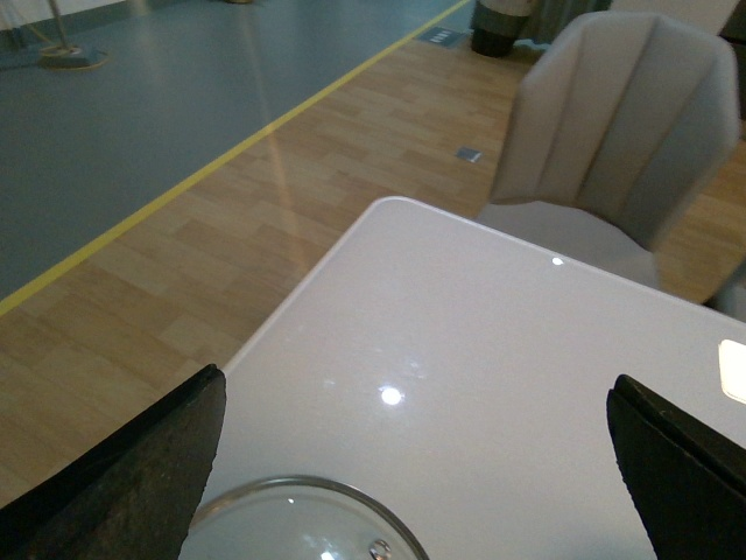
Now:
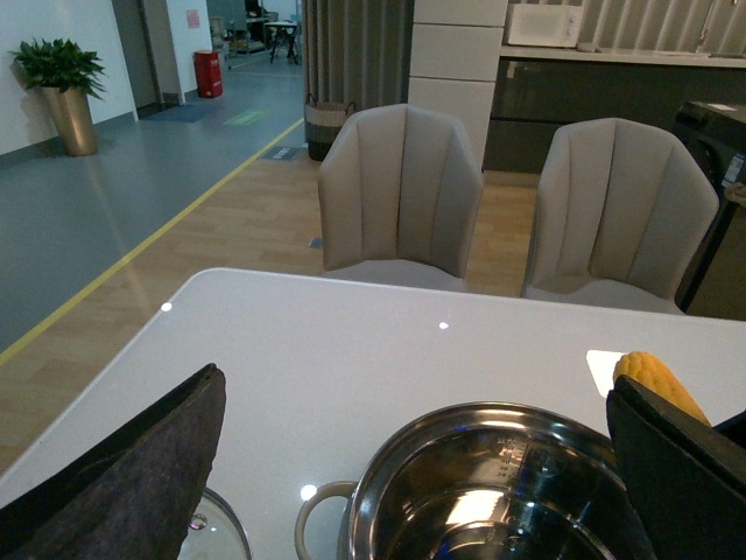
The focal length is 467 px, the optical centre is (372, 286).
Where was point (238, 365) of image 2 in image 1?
[428, 341]
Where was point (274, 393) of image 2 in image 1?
[472, 394]
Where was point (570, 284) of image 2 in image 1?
out of view
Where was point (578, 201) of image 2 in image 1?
out of view
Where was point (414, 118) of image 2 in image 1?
[664, 35]
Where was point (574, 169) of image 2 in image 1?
out of view
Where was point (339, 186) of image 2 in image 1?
[538, 108]
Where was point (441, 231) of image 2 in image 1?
[644, 189]
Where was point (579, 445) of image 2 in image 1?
out of view
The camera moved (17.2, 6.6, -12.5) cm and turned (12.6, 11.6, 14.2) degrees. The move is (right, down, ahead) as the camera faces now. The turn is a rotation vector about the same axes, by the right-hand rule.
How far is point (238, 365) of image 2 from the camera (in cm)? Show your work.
Same point in image 1: (428, 341)
Lens distortion: small
Corrected for the turn = (428, 341) rotated by (-12.6, -11.6, -14.2) degrees = (360, 444)
Disparity in x = 360 - 238 = 122 px
Pixels from centre = 360 - 372 = -12 px
Depth = (focal length * move right - pixels from centre * move ahead) / disparity = (467 * 17.2 - (-12) * (-12.5)) / 122 = (8032.4 - 150) / 122 = 7882.4 / 122 = 64.6 cm
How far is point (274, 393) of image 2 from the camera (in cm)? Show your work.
Same point in image 1: (472, 394)
Lens distortion: small
Corrected for the turn = (472, 394) rotated by (-12.6, -11.6, -14.2) degrees = (418, 486)
Disparity in x = 418 - 274 = 144 px
Pixels from centre = 418 - 372 = 46 px
Depth = (focal length * move right - pixels from centre * move ahead) / disparity = (467 * 17.2 - 46 * (-12.5)) / 144 = (8032.4 - (-575)) / 144 = 8607.4 / 144 = 59.8 cm
